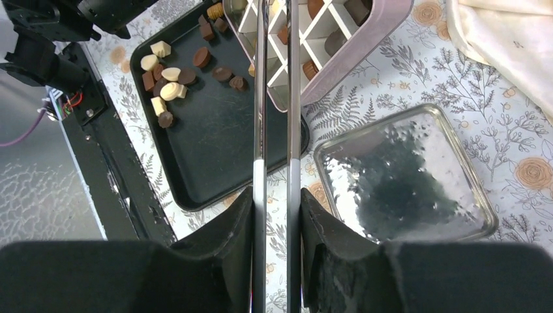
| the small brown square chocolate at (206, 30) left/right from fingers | Left by 12.9 cm. |
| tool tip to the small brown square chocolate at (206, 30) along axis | 41.4 cm. |
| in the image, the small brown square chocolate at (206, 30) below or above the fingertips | Above. |
